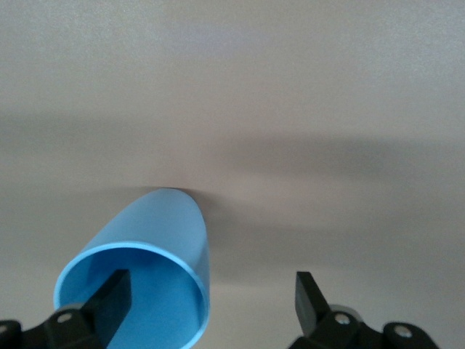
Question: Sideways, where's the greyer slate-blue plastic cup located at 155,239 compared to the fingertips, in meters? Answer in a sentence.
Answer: The lateral shift required before the jaws line up with the greyer slate-blue plastic cup located at 155,239 is 0.029 m to the left.

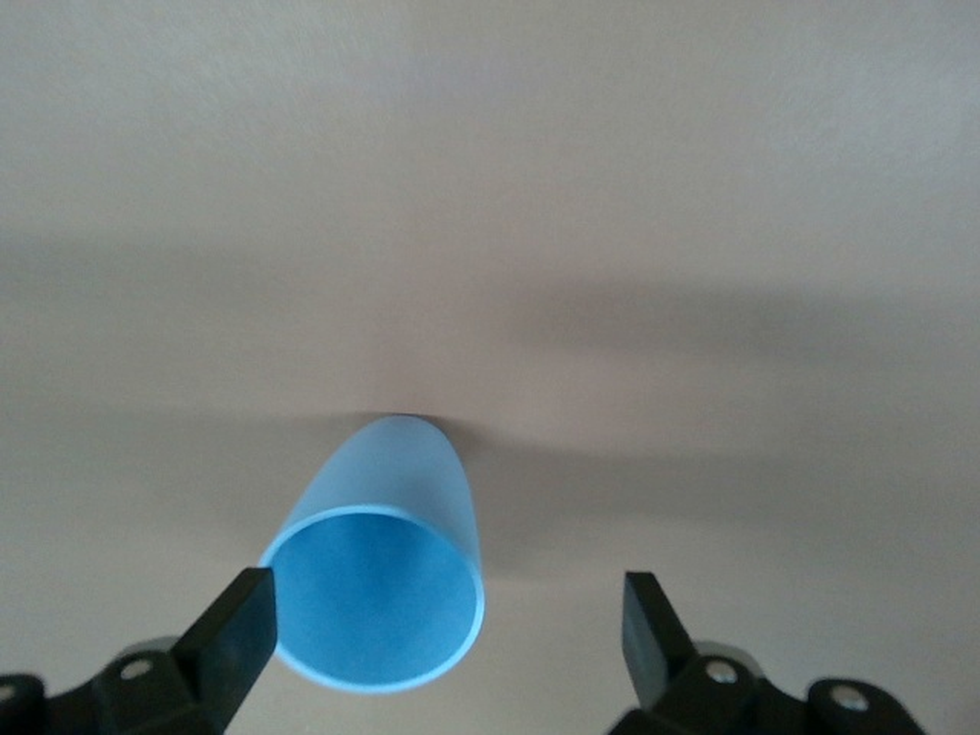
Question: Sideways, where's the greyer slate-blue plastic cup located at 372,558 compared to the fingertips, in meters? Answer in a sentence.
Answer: The lateral shift required before the jaws line up with the greyer slate-blue plastic cup located at 372,558 is 0.043 m to the left.

